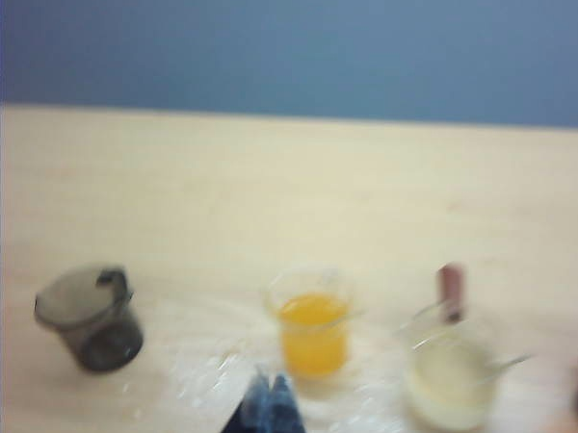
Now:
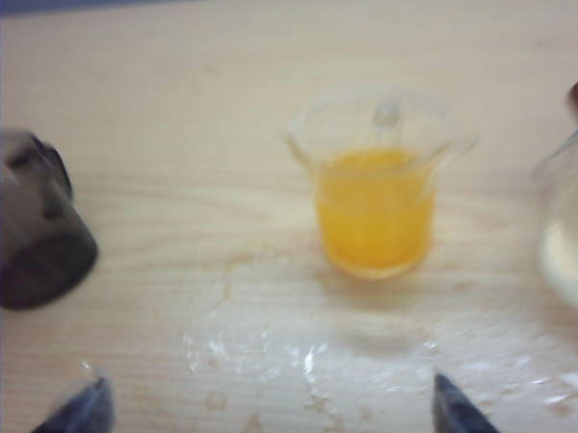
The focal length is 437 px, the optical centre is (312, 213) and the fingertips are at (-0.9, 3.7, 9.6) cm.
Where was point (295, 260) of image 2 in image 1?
[265, 357]
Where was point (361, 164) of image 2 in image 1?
[303, 314]
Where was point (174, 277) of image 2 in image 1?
[190, 361]
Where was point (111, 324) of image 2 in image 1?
[152, 389]
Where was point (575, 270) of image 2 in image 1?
[418, 390]
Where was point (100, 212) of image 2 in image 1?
[143, 307]
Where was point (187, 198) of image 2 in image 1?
[201, 303]
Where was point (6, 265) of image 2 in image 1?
[86, 342]
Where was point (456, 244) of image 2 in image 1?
[361, 358]
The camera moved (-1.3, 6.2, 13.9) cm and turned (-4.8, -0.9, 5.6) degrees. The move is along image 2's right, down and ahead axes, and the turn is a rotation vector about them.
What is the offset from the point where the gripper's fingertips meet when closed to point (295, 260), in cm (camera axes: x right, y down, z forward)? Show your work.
In image 1: (265, 357)
Lens distortion: small
Without the rotation = (265, 357) rotated by (4.8, 0.9, -5.6) degrees = (285, 321)
Disparity in y = 321 - 260 = 61 px
Pixels from centre = 321 - 213 = 108 px
Depth = (focal length * move down - pixels from centre * move ahead) / disparity = (437 * 6.2 - 108 * 13.9) / 61 = (2709.4 - 1501.2) / 61 = 1208.2 / 61 = 19.8 cm
Right of the camera = (x - centre x) * depth / focal length = (295 - 312) * 19.8 / 437 = -0.8 cm
Down from the camera = (y - centre y) * depth / focal length = (260 - 213) * 19.8 / 437 = 2.1 cm
Offset = (right, down, depth) - fingertips = (-0.8, 2.1, 19.8) - (-0.9, 3.7, 9.6) = (0.1, -1.6, 10.2) cm
If I closed now, would that point be between the fingertips? no
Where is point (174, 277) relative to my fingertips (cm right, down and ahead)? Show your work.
In image 1: (190, 361)
Lens distortion: small
Without the rotation = (190, 361) rotated by (4.8, 0.9, -5.6) degrees = (213, 331)
Disparity in y = 331 - 277 = 54 px
Pixels from centre = 331 - 213 = 118 px
Depth = (focal length * move down - pixels from centre * move ahead) / disparity = (437 * 6.2 - 118 * 13.9) / 54 = (2709.4 - 1640.2) / 54 = 1069.2 / 54 = 19.8 cm
Right of the camera = (x - centre x) * depth / focal length = (174 - 312) * 19.8 / 437 = -6.3 cm
Down from the camera = (y - centre y) * depth / focal length = (277 - 213) * 19.8 / 437 = 2.9 cm
Offset = (right, down, depth) - fingertips = (-6.3, 2.9, 19.8) - (-0.9, 3.7, 9.6) = (-5.4, -0.8, 10.2) cm
If I closed now, would that point be between the fingertips? no
